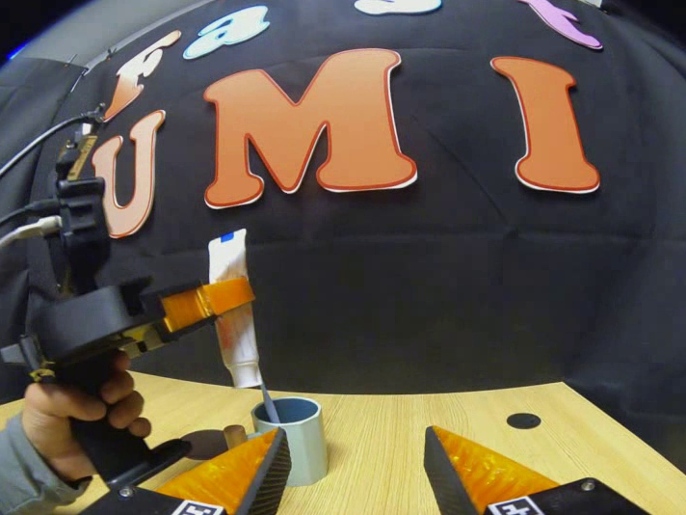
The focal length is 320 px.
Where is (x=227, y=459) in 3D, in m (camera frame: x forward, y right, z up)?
(0.093, -0.048, -0.090)

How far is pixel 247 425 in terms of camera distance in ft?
1.31

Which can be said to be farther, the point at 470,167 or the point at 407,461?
the point at 470,167

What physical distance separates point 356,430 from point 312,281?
266 millimetres

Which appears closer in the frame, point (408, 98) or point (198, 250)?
point (408, 98)

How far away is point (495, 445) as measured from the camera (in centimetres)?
28.6

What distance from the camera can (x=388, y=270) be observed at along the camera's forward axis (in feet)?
1.48

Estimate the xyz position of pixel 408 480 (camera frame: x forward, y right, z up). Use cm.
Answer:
(24.3, 7.1, -26.8)

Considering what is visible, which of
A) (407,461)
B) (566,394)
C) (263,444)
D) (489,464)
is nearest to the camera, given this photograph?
(489,464)

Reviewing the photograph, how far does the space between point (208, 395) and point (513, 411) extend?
0.56 m

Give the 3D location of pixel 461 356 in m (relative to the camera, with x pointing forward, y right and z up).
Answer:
(0.453, 0.194, -0.178)

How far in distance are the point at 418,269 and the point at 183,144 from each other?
0.48 metres

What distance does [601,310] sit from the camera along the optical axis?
379 mm

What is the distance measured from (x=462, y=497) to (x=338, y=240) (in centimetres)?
41.1

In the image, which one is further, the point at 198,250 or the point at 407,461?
the point at 198,250

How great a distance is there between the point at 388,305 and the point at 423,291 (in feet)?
0.19

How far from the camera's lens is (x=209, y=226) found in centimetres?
49.7

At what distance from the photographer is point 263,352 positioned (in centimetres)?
52.5

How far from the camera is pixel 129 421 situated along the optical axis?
0.14 meters

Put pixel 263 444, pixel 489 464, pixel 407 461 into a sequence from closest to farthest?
pixel 489 464 → pixel 263 444 → pixel 407 461

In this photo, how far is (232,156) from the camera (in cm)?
46.2

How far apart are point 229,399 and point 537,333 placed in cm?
57.0

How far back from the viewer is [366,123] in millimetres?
412
